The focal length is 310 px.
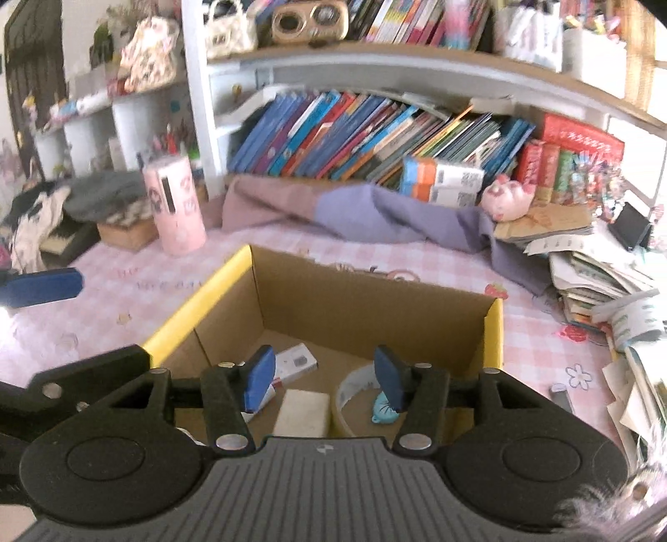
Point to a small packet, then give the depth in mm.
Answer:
(296, 363), 309 mm

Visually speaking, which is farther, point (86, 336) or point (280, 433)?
point (86, 336)

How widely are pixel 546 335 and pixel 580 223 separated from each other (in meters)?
0.205

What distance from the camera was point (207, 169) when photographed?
2.069 ft

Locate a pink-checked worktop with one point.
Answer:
(292, 247)

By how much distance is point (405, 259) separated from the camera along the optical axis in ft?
1.564

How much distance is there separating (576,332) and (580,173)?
0.947 feet

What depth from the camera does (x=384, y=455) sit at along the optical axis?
0.051 metres

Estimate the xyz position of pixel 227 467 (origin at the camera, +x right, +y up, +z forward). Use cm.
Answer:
(-1.7, -3.3, 4.6)

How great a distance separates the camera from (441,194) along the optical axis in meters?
0.523

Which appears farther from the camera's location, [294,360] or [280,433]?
[294,360]

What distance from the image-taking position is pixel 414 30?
406mm

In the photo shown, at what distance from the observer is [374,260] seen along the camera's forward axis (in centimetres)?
47.7

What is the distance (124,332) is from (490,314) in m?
0.435

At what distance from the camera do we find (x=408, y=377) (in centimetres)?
9.4

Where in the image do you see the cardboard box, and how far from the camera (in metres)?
(375,292), 0.266 metres

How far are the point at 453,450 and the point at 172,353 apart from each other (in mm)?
225

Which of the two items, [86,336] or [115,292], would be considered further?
[115,292]

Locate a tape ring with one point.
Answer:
(354, 396)

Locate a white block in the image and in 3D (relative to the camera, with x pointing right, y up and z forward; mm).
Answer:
(302, 413), at (-17, -115, 247)

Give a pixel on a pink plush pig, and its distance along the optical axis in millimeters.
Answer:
(507, 198), 444 millimeters

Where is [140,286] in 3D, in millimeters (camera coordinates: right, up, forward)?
(-296, -13, 445)

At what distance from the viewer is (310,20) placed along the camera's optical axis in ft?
1.316
